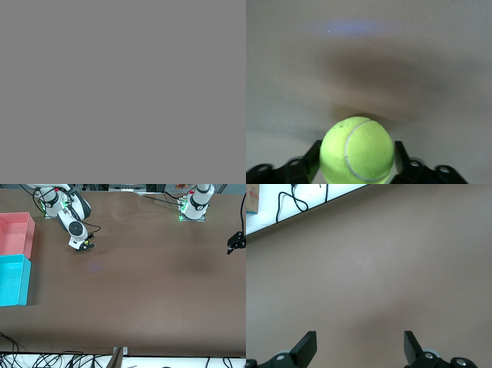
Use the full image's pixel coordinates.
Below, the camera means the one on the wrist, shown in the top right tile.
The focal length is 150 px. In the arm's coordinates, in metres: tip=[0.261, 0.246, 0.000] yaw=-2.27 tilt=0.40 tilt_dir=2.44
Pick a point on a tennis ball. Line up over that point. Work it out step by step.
Tennis ball: pixel (356, 149)
Spot straight below the gripper: (360, 140)
Gap right in the image ≈ 0.000 m
Gap up in the image ≈ 0.040 m (as if seen from straight overhead; perspective puts the point's pixel below the landing spot)
Image right, in the arm's axes = (cos(yaw), sin(yaw)) = (cos(-2.27), sin(-2.27)) = (-0.644, -0.765)
Image up, in the arm's axes = (-sin(yaw), cos(yaw)) = (0.765, -0.644)
Move = gap right × image right + gap up × image up = 0.000 × (-0.644, -0.765) + 0.040 × (0.765, -0.644) = (0.031, -0.026) m
New position = tip + move = (0.261, 0.246) + (0.031, -0.026) = (0.292, 0.220) m
Distance to move = √(0.031² + (-0.026)²) = 0.040 m
Lined up to begin with (within 0.02 m)? 0.040 ≥ 0.02, so no
